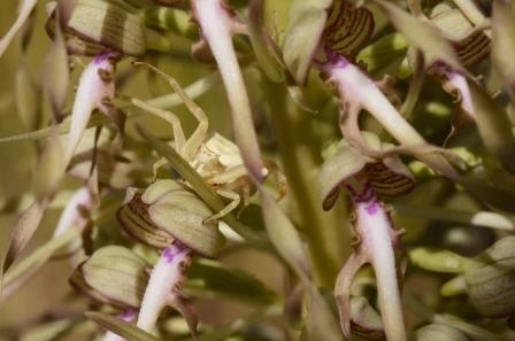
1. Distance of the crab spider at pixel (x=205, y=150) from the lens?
roughly 20.7 cm
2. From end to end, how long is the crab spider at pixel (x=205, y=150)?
roughly 1.9 cm
